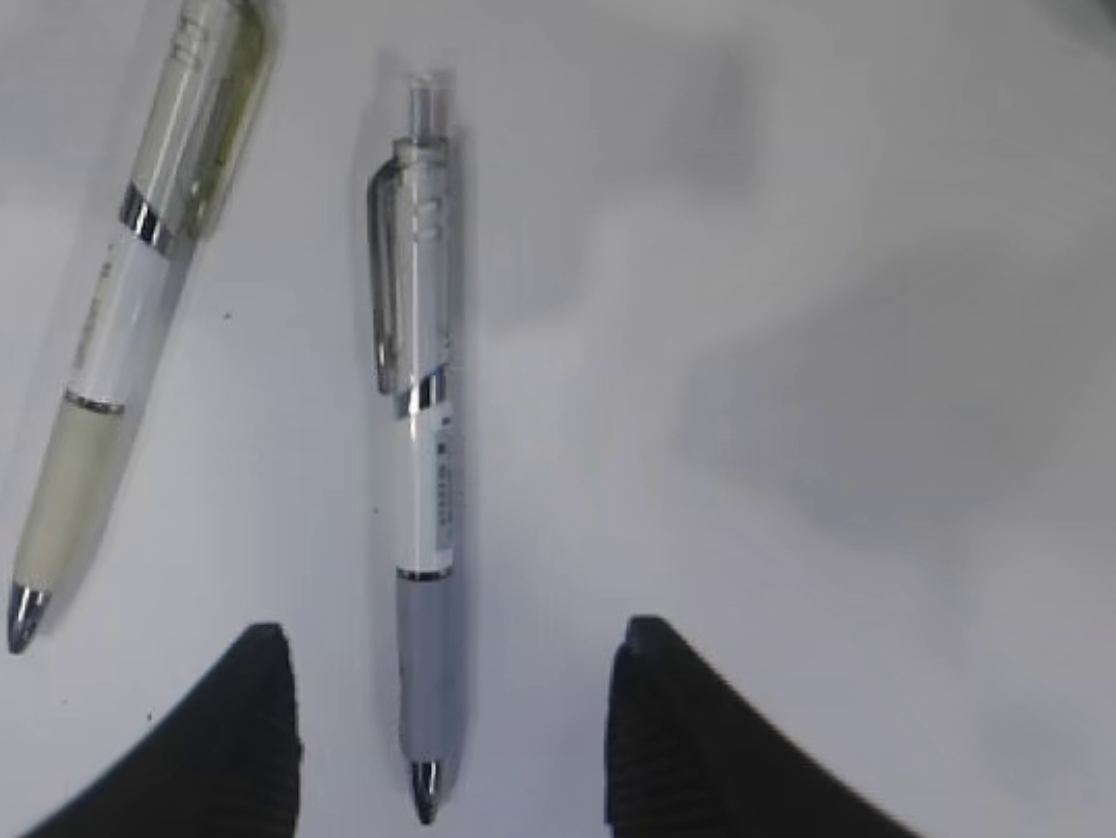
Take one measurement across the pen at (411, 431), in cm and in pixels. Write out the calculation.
Real span ≈ 13.7 cm
Edge pixels: (408, 129), (416, 807)
Span in the image = √((416 − 408)² + (807 − 129)²) = 678 px
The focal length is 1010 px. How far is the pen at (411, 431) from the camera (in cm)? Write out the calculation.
Depth = focal length × real span ÷ span in the image = 1010 × 13.7 ÷ 678 = 20.4 cm
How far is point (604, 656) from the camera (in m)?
0.216
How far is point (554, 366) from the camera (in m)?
0.205
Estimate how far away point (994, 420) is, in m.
0.208
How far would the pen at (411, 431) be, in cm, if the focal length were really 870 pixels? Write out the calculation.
Depth = focal length × real span ÷ span in the image = 870 × 13.7 ÷ 678 = 17.6 cm
